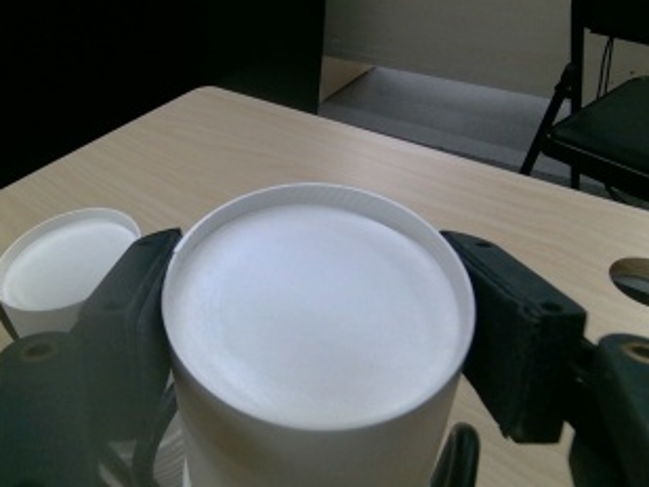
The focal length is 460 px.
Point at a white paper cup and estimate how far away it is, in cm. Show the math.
Position in the image: (53, 265)
Endpoints: (13, 323), (98, 209)
Span in pixels = sqrt((98 - 13)^2 + (323 - 209)^2) = 142 px
Actual span: about 5.4 cm
Depth = focal length * actual span / span in pixels = 460 * 5.4 / 142 = 17.5 cm
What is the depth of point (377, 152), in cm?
47.6
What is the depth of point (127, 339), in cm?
7.0
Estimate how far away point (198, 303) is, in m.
0.082
